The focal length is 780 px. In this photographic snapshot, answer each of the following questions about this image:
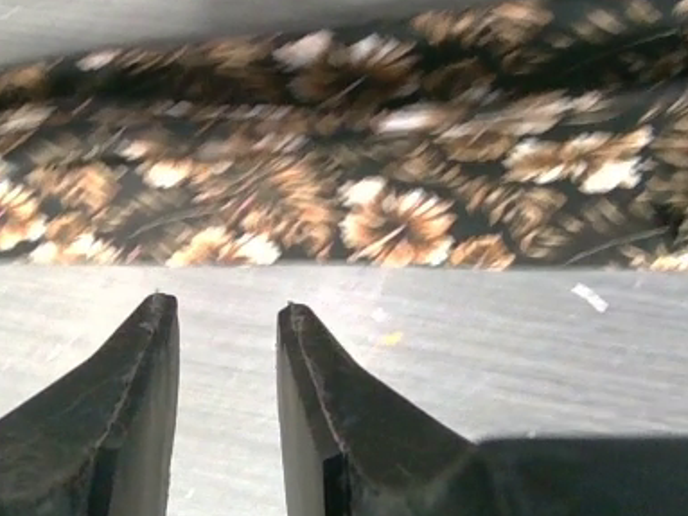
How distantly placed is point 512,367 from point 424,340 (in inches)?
0.91

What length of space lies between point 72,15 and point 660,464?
0.15m

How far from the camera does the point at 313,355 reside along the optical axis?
4.26 inches

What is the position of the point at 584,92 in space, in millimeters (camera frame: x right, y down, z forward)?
(42, -30, 144)

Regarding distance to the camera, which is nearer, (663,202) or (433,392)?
(663,202)

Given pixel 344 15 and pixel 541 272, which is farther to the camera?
pixel 541 272

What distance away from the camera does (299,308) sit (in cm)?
13.4

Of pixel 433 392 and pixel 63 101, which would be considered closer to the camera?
pixel 63 101

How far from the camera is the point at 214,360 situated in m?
0.22

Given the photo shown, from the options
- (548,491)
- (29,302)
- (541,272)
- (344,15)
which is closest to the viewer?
(548,491)

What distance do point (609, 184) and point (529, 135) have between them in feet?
0.06

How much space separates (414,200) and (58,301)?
0.357 ft

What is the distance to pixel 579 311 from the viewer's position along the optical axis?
19.1 cm

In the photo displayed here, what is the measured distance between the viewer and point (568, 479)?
0.115 feet

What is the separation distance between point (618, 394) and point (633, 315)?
2.8cm

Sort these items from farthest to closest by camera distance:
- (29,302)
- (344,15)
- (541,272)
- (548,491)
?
(29,302) → (541,272) → (344,15) → (548,491)

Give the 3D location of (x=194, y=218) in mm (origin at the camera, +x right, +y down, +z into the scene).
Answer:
(-35, -9, 176)

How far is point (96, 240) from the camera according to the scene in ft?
0.60

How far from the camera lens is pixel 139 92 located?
159 millimetres

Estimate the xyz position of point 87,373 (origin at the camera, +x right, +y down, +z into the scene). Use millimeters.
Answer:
(-33, 15, 98)

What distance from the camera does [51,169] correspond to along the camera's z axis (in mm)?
167

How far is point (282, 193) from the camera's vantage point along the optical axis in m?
0.17
